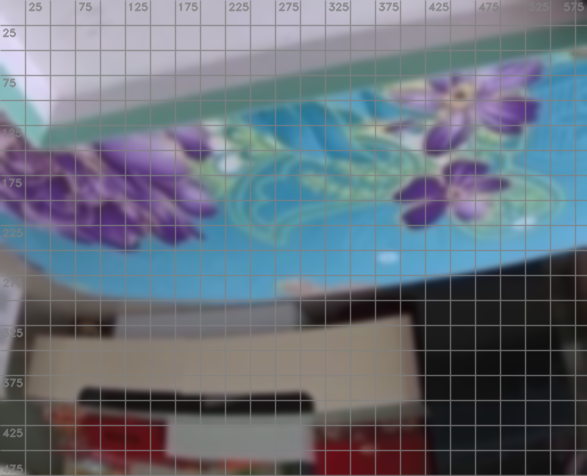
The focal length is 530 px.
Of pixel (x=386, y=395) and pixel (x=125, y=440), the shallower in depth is pixel (x=386, y=395).
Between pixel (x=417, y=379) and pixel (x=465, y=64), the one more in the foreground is pixel (x=465, y=64).
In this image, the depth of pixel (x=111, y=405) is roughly 5 feet.
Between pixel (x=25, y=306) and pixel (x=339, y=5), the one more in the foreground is pixel (x=339, y=5).
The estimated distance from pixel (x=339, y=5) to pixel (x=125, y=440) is 5 feet.
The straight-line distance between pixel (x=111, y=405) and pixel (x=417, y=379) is 3 feet.
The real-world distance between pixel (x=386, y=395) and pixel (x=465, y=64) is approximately 4 feet.
